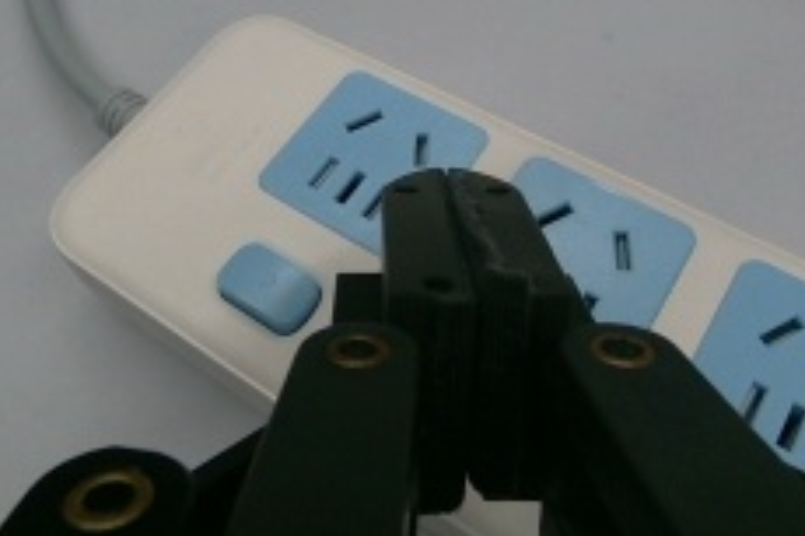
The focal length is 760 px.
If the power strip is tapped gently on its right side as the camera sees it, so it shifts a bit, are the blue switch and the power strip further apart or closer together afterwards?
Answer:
closer together
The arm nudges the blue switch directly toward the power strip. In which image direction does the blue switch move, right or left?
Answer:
right
